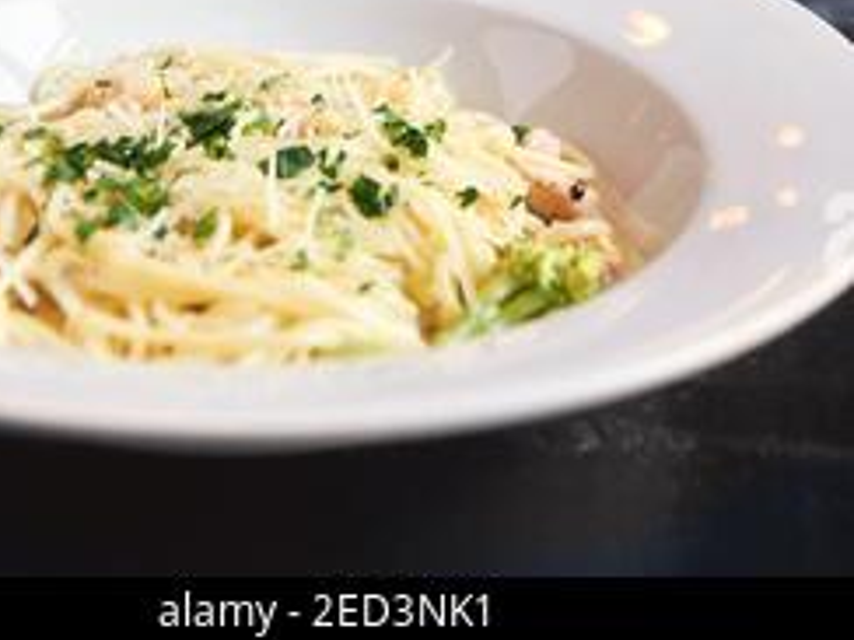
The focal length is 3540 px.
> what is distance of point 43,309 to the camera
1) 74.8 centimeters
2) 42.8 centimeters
1
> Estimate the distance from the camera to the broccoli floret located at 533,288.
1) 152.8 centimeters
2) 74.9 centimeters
2
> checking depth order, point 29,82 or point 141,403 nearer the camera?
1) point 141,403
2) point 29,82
1
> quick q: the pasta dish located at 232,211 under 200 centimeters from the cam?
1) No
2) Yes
2
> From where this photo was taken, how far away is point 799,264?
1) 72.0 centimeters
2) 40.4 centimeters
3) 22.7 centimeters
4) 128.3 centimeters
1
